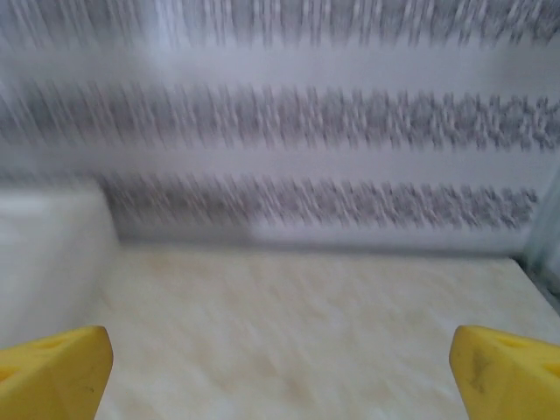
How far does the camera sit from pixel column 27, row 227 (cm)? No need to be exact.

46

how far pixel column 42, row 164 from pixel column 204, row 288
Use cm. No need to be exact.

34

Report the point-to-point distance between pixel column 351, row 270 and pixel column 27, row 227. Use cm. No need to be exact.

45

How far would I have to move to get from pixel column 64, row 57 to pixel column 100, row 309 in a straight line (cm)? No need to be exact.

35

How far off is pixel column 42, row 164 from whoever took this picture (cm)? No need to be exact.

55

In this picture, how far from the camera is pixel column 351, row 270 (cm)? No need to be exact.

51

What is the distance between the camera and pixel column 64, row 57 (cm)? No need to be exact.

47

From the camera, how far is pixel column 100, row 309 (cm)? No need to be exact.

45

